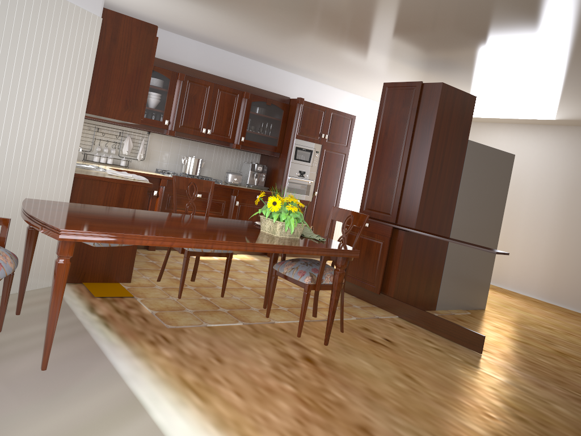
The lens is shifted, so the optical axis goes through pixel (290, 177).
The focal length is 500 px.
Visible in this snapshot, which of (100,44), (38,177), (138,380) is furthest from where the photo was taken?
(100,44)

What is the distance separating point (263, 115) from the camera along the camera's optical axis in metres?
6.19

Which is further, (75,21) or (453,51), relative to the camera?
(453,51)

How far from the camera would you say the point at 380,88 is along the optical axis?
6.83m

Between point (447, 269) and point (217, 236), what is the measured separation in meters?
3.43

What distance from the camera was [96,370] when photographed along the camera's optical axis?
2441 mm

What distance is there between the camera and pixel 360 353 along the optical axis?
3391 millimetres

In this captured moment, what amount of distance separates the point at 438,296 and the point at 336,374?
2.45 metres

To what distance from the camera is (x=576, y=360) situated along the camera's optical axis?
13.9 feet

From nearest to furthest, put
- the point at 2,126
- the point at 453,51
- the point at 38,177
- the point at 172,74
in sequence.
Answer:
1. the point at 2,126
2. the point at 38,177
3. the point at 453,51
4. the point at 172,74

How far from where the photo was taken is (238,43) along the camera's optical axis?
579cm

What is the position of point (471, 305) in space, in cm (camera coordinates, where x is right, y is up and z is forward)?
(197, -139, 544)

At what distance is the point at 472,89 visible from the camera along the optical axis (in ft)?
19.3

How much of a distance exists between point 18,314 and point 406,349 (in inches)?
101

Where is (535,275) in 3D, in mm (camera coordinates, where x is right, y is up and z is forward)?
(3452, -1378, 7071)

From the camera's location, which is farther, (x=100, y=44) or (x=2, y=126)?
(x=100, y=44)

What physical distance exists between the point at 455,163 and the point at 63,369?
3870mm

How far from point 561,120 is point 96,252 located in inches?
236

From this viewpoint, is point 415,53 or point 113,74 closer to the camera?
point 113,74

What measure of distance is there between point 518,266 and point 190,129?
5063 millimetres

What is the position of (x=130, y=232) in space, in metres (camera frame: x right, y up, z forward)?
(-0.65, -0.22, 2.03)

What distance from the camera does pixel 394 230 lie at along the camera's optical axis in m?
4.73

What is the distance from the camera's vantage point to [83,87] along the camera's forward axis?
3.53m
